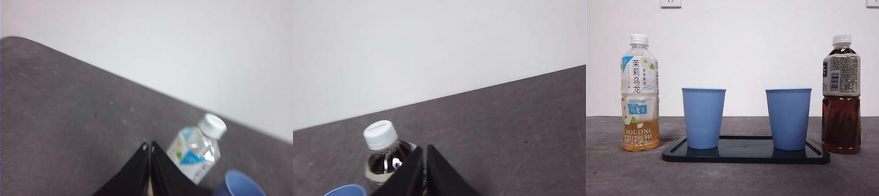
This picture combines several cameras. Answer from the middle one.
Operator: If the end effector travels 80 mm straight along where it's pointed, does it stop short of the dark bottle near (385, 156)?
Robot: yes
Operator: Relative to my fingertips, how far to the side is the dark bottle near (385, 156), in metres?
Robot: left by 0.038 m
